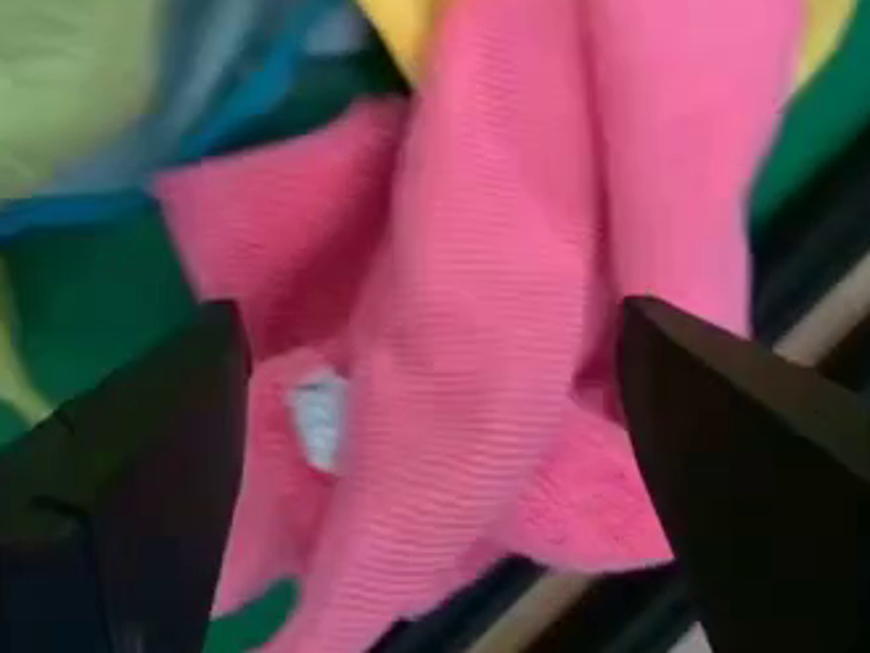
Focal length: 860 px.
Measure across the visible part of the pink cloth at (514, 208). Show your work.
Actual size ≈ 12.7 cm
Edge pixels: (185, 253), (751, 177)
Size in pixels = √((751 − 185)² + (253 − 177)²) = 571 px
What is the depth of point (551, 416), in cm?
17.3
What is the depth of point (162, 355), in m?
0.09
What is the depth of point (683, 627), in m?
0.26
